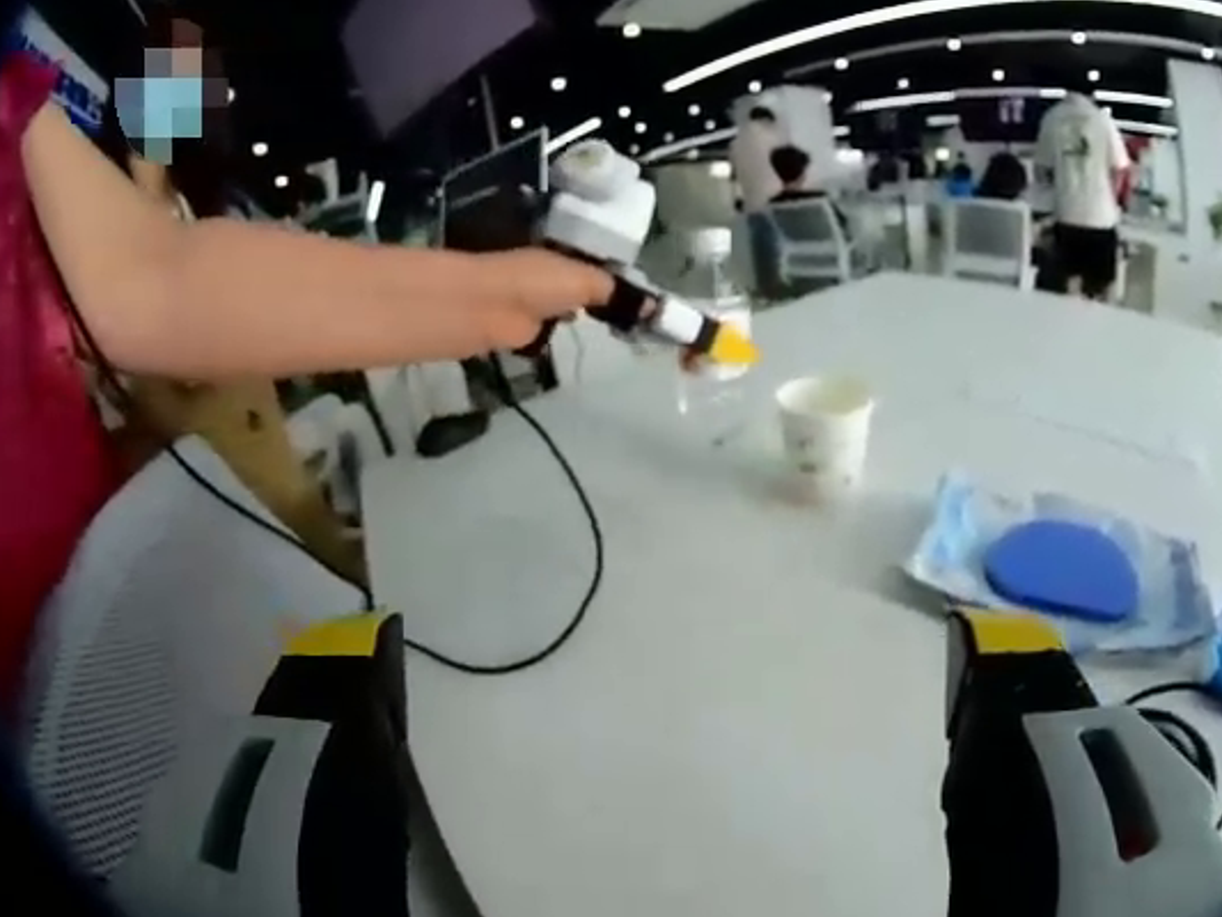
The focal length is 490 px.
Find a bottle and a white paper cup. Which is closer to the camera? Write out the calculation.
Bottle: pixel (700, 381), depth ≈ 37.5 cm
White paper cup: pixel (828, 422), depth ≈ 30.7 cm
Compare the depths: 30.7 < 37.5
Answer: white paper cup
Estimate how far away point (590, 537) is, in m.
0.362
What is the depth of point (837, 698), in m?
0.201
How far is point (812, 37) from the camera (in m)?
3.453
